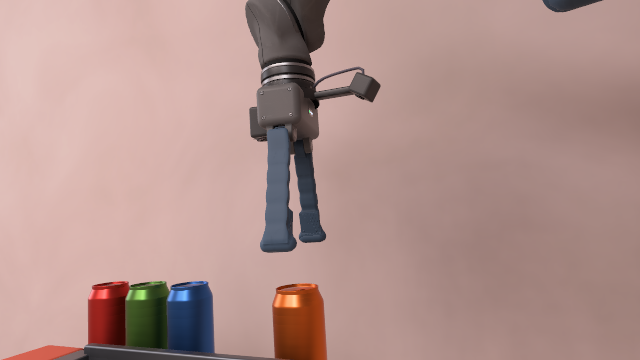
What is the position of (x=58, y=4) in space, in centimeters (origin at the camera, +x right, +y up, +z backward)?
(-73.8, 49.5, -111.8)

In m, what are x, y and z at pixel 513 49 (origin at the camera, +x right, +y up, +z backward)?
(0.320, 0.216, -0.655)

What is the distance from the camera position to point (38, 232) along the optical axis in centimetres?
108.4

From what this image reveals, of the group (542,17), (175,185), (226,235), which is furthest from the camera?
(175,185)

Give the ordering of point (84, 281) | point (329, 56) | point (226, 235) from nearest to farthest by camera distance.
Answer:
point (329, 56)
point (226, 235)
point (84, 281)

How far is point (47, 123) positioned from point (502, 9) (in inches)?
45.53

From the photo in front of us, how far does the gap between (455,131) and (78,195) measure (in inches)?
36.99

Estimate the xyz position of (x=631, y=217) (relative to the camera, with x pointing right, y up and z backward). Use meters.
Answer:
(0.455, -0.055, -0.579)

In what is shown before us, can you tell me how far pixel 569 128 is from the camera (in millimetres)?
617

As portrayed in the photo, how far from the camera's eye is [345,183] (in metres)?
0.752

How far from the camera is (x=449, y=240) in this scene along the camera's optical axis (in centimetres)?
67.3

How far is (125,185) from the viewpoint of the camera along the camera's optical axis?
0.971 metres

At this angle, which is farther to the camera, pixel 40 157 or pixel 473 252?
pixel 40 157

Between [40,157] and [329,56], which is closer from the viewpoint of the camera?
[329,56]

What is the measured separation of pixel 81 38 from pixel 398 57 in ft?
2.866

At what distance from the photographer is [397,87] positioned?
28.58 inches

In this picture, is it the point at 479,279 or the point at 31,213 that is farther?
the point at 31,213

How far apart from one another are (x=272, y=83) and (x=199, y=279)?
0.579m

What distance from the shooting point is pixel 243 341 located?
814 millimetres

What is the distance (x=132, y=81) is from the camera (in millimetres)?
986

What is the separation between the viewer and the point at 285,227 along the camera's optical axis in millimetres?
373

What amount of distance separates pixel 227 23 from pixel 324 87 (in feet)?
0.955

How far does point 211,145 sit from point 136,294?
17.06 inches
